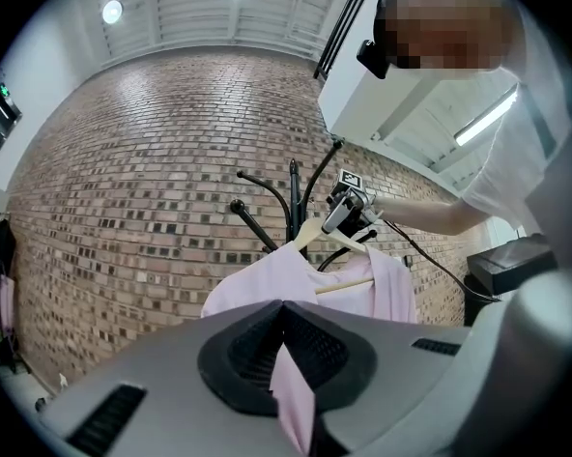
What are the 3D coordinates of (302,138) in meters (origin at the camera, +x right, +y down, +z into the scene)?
(0.134, -0.707, 1.032)

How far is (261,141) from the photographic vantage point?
0.919 meters

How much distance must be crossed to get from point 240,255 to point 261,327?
64.8cm

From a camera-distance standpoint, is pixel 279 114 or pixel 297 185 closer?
pixel 297 185

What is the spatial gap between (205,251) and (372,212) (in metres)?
0.703

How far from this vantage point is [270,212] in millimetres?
790

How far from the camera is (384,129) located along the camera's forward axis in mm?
1342

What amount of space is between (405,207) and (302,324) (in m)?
0.420

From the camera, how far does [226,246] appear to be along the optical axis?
0.682 metres

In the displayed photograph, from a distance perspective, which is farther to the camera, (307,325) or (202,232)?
(202,232)

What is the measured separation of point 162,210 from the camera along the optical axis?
0.639 m

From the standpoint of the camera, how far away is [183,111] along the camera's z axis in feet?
2.767

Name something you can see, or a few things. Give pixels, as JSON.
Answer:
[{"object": "pink shirt", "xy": [267, 285]}]

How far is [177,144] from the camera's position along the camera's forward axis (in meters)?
0.756

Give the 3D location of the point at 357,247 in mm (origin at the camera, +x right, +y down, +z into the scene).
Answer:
(168, 46, 320)

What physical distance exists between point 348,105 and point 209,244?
4.478 ft

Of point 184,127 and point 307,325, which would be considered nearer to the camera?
point 307,325

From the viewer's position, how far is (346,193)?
341mm
